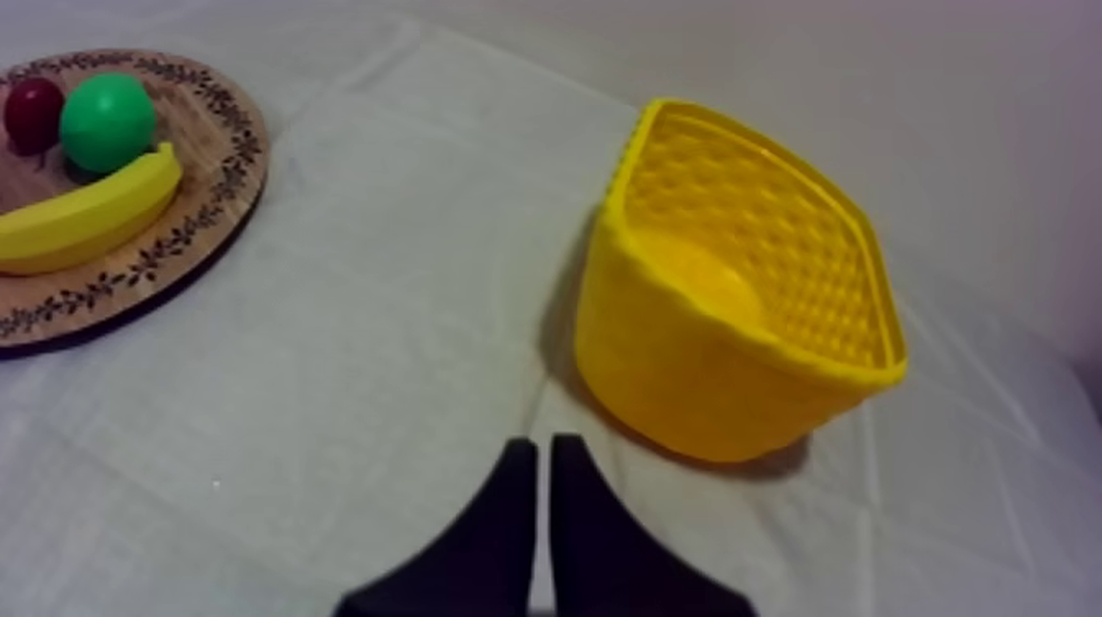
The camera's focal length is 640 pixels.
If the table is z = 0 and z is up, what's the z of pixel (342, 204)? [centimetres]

0.0 cm

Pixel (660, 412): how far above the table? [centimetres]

3.3 cm

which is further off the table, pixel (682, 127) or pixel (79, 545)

pixel (682, 127)

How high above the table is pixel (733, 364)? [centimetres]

8.8 cm

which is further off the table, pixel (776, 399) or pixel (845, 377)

pixel (845, 377)

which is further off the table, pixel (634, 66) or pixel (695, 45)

pixel (695, 45)

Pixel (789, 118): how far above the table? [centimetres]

6.2 cm

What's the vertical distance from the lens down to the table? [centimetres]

26.4 cm

